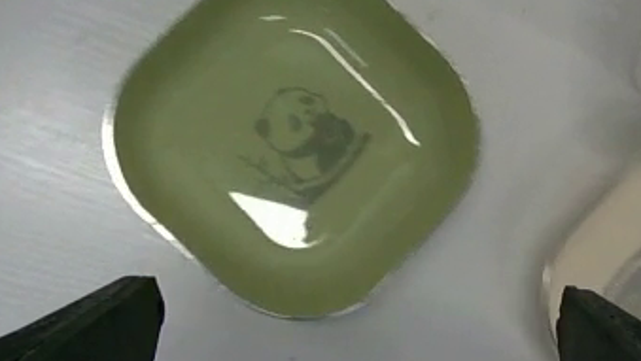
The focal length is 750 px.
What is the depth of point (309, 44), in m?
0.354
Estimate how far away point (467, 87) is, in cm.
37.0
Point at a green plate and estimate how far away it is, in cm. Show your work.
Position in the image: (294, 133)
Edge pixels: (178, 23), (411, 250)
Span in the image = sqrt((411 - 178)^2 + (250 - 23)^2) = 325 px
Physical span ≈ 14.7 cm
Depth = focal length * physical span / span in the image = 750 * 14.7 / 325 = 33.9 cm
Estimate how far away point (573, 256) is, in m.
0.378
